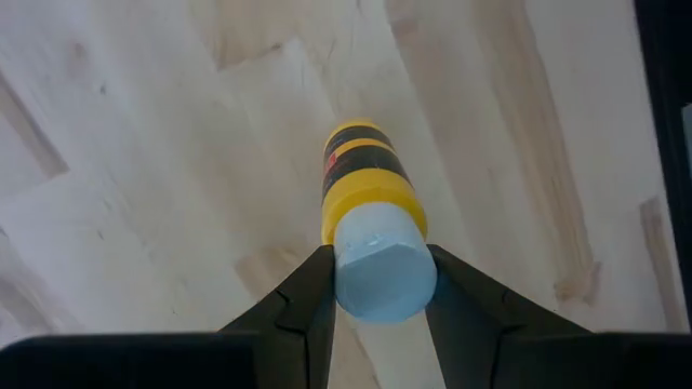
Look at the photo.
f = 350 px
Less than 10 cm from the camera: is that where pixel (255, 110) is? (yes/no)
No.
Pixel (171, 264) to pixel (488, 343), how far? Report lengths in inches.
6.9 in.
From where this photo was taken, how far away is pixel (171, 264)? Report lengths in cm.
19.0 cm.
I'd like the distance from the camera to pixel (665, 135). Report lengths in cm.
22.6 cm.
